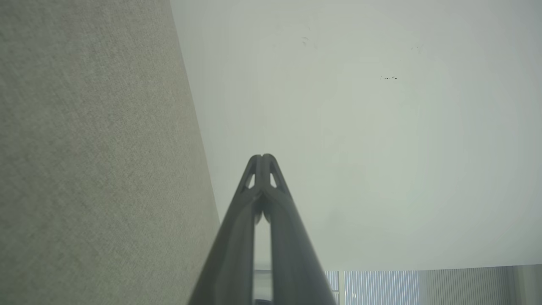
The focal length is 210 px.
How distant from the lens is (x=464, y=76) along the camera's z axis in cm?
56.1

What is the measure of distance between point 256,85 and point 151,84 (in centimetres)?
38.3

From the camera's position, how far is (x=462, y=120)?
63.7 cm

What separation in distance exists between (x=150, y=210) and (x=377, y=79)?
0.62 meters

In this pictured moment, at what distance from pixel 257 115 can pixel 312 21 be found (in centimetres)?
29.4

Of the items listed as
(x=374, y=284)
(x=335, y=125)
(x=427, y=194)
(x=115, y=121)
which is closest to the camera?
(x=115, y=121)

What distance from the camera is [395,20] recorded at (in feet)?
1.64

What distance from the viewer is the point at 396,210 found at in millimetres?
863

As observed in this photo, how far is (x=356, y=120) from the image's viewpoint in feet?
2.16

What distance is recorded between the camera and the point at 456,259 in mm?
965

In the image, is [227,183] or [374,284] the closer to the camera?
[227,183]

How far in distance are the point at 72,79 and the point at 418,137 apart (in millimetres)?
830

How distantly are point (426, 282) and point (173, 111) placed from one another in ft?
4.85

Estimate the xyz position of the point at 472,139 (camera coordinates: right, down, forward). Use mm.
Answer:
(684, -14, 670)

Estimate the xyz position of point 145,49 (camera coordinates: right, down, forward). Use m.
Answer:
(-0.142, -0.110, 0.240)

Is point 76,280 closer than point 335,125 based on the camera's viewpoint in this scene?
Yes

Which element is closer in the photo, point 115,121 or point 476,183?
point 115,121

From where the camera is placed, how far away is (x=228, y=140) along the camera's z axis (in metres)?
0.71

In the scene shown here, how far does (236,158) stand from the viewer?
2.476 ft

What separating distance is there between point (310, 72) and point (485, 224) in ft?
3.38

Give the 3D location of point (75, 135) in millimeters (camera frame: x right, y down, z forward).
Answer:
(-142, -6, 149)

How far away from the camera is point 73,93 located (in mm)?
149

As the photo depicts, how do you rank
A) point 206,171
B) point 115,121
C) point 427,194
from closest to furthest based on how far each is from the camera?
point 115,121 < point 206,171 < point 427,194
